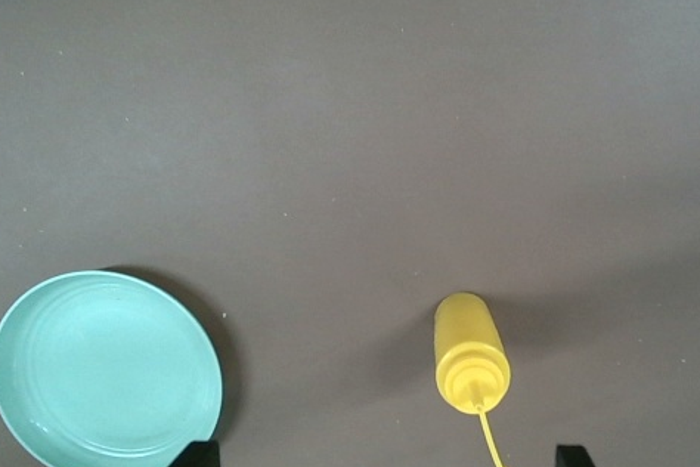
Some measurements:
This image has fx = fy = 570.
Quick check: fingertips to the mint-green plate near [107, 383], along the approach axis, how far? Roughly is fine. The mint-green plate is 34 cm ahead.
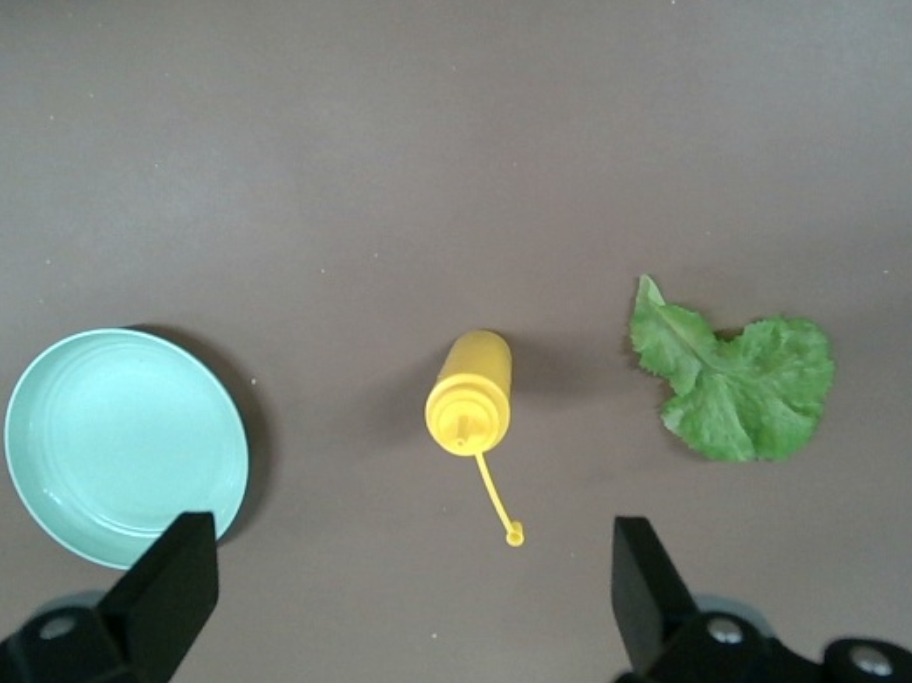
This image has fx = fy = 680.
Quick check: fingertips to the green lettuce leaf, along the approach axis, how far? Roughly is fine. The green lettuce leaf is 32 cm ahead.
